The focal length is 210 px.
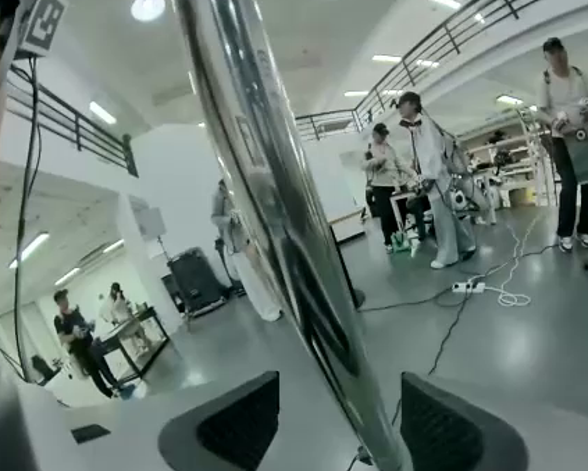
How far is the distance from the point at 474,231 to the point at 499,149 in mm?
2014

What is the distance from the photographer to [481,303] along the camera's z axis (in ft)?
3.107

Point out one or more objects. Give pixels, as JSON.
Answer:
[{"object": "chrome tube", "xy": [287, 231]}]

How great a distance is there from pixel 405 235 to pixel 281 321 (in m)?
1.947

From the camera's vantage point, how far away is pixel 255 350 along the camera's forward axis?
5.272 feet

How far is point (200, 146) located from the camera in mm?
3993

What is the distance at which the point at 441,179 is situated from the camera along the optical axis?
1724 millimetres

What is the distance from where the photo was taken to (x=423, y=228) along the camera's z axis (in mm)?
2780

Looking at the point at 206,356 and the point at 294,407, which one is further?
the point at 206,356

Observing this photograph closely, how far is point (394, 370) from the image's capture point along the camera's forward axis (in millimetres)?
827

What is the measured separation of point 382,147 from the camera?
2651 mm

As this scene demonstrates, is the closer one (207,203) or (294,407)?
(294,407)

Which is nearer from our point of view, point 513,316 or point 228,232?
point 513,316

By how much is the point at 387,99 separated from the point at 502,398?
6672 mm

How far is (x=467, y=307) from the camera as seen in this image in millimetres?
978

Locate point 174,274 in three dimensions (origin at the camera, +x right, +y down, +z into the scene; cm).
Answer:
(-192.4, 56.1, 320.2)

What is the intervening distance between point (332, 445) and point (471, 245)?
2.235m

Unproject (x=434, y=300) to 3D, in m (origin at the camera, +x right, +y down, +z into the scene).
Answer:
(0.991, 0.446, 1.228)
